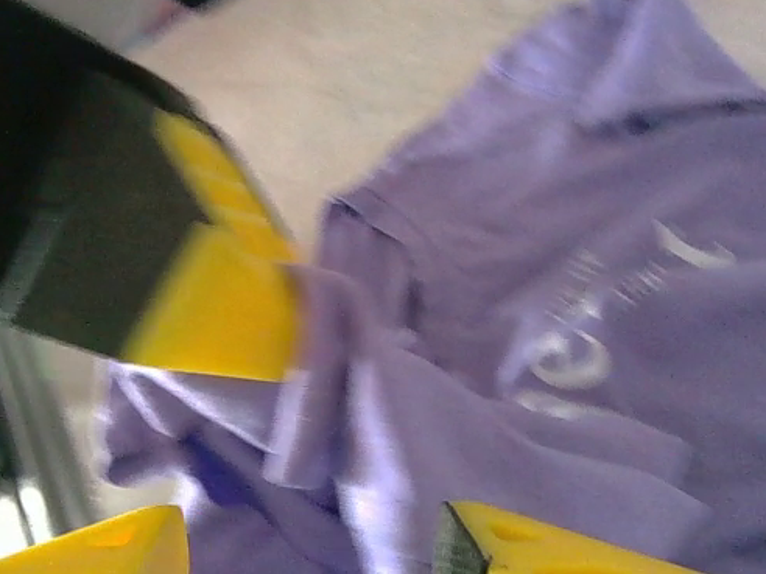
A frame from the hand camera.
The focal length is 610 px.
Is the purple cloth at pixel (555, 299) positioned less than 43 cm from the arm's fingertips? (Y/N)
Y.
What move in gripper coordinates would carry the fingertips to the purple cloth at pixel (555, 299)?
Right by 12.8 cm, down by 6.3 cm, forward by 21.5 cm.
